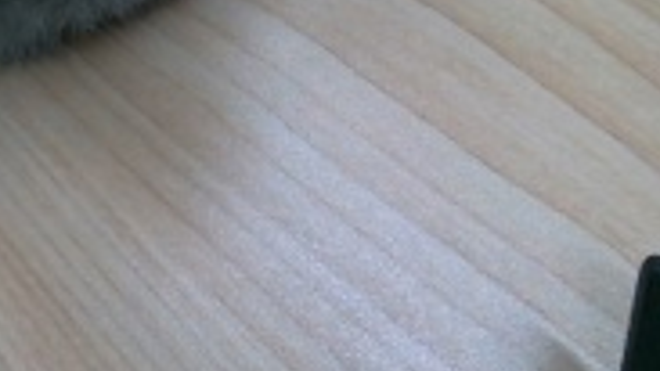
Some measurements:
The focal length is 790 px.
<question>What distance separates point (571,261) from point (160,73) (cm)? Roughly is fine.</question>
<answer>7 cm</answer>
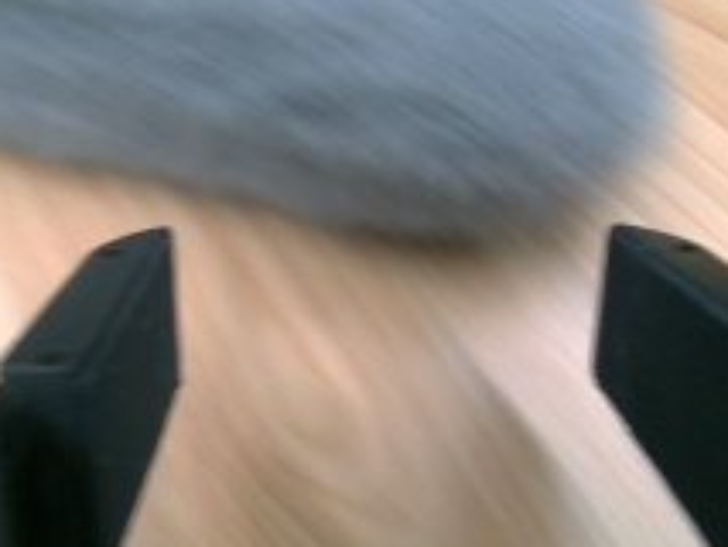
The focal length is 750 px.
<question>What distance separates point (336,394) from the mitten at (199,5) (cm)? Roughly is fine.</question>
<answer>7 cm</answer>
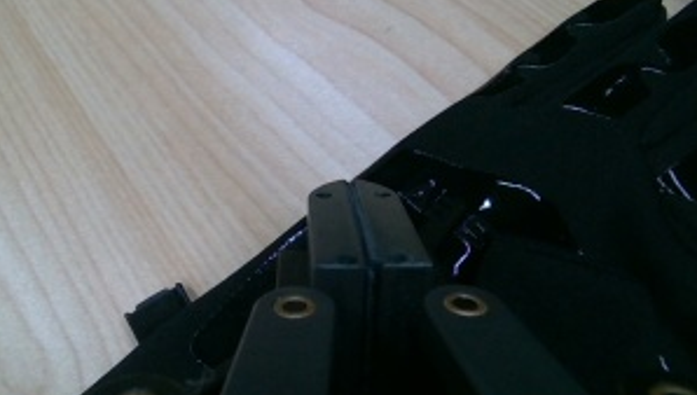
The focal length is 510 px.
<question>What distance separates point (508,136) from the glove at (618,153) (cm)? Roughly is fine.</question>
<answer>2 cm</answer>
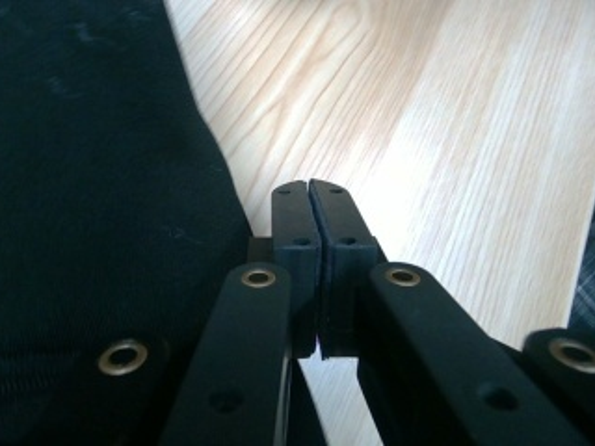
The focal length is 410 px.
<question>What distance separates point (173,316) from the glove at (52,186) (cm)? Roughly is fine.</question>
<answer>4 cm</answer>
